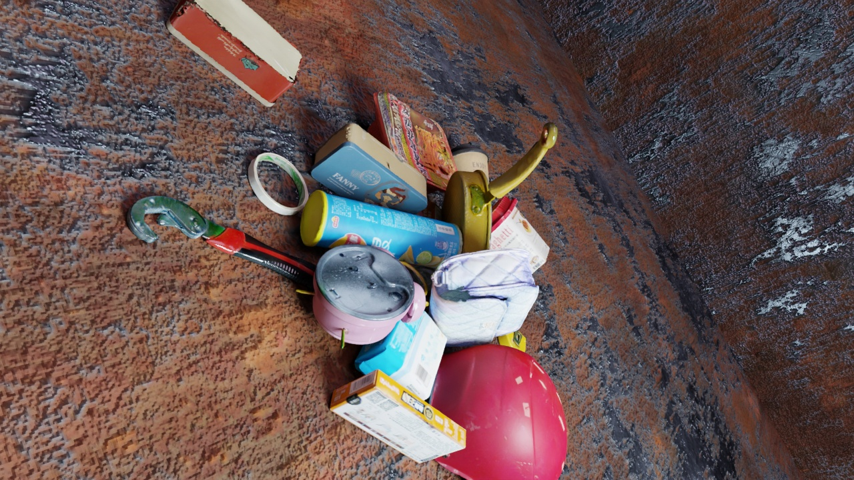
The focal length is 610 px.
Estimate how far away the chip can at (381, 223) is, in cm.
81.2
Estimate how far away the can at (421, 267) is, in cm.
94.6
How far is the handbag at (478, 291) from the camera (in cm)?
81.9
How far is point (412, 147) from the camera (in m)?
0.993
